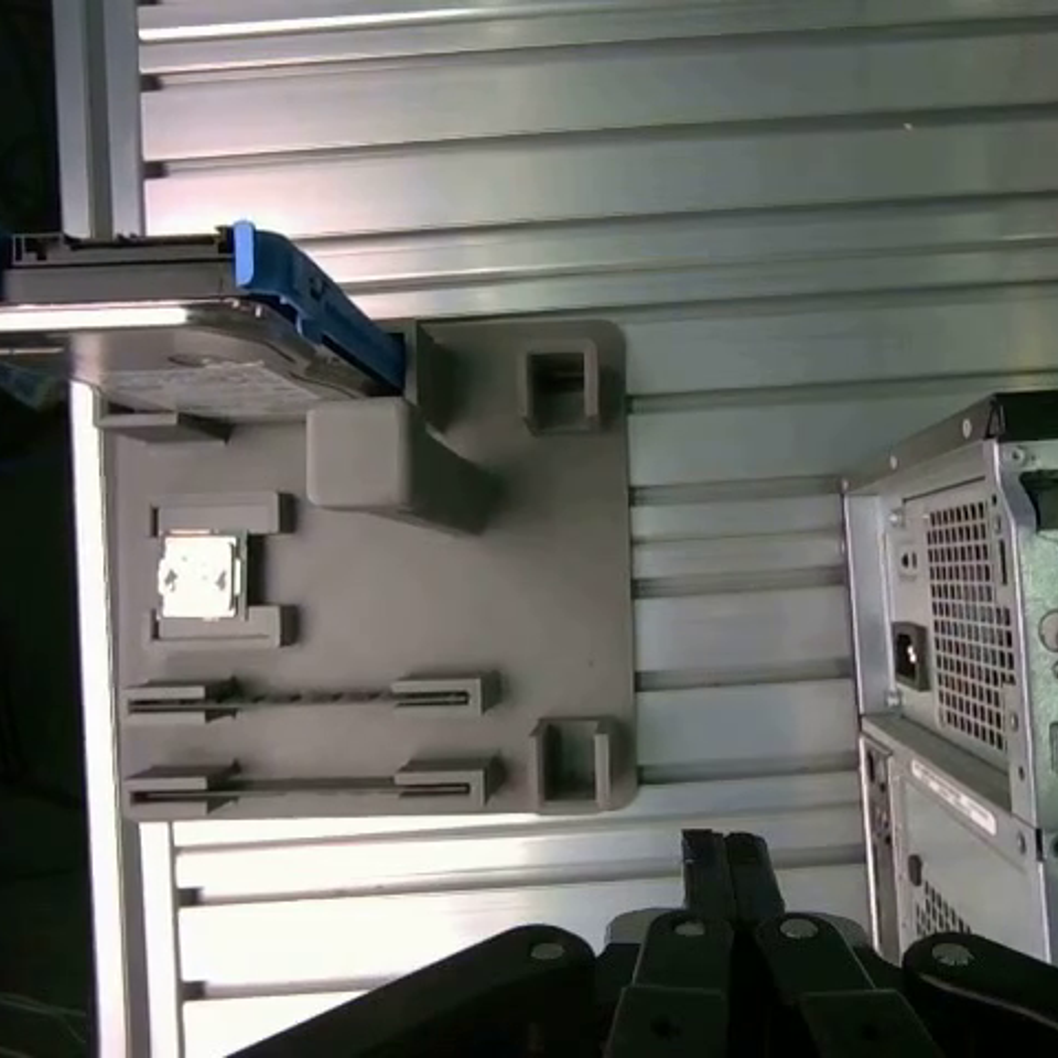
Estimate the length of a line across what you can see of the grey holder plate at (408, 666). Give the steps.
Actual size ≈ 22.1 cm
Edges: (112, 578), (628, 564)
Apparent size = √((628 - 112)² + (578 - 564)²) = 516 px
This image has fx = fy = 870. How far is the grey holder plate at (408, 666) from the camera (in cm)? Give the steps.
Distance = focal length × actual size / apparent size = 870 × 22.1 / 516 = 37.3 cm
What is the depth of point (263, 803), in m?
0.367
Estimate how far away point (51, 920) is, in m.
1.196
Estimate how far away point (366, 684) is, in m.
0.368
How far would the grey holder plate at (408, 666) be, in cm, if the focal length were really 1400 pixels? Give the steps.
Distance = focal length × actual size / apparent size = 1400 × 22.1 / 516 = 60.0 cm
